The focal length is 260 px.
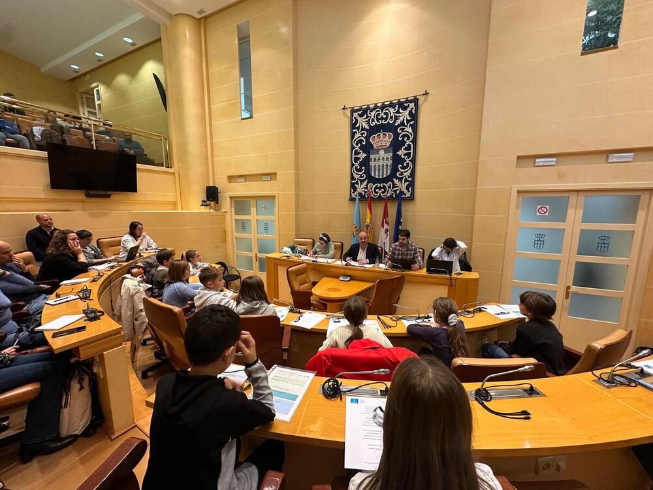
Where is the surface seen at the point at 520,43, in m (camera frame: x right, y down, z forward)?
(2.86, -2.97, 3.85)

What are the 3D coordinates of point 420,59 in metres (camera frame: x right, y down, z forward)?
(1.80, -3.53, 4.98)

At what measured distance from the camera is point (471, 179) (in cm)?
478

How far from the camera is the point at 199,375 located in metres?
1.00

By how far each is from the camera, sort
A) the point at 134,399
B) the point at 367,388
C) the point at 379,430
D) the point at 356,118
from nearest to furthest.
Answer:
the point at 379,430 < the point at 367,388 < the point at 134,399 < the point at 356,118

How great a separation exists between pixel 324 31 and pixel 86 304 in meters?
6.48

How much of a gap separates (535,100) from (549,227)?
6.23 ft

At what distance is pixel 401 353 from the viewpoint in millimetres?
1568

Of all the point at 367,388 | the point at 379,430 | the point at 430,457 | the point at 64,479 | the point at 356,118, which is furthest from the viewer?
the point at 356,118

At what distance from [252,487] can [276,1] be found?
313 inches

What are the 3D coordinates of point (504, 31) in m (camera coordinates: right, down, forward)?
(2.68, -3.21, 3.93)

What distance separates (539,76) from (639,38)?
3.22 ft

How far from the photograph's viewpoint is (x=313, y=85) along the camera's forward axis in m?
5.91

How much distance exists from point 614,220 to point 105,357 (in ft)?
19.8

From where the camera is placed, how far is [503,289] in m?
4.35

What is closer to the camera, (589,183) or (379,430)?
(379,430)

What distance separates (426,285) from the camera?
376 cm

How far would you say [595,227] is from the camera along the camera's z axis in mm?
3730

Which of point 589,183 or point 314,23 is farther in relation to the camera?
point 314,23

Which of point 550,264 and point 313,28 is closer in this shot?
point 550,264

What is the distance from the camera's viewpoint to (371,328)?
215cm

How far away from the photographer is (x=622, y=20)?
3.29 meters

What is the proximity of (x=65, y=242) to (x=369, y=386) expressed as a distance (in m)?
4.30
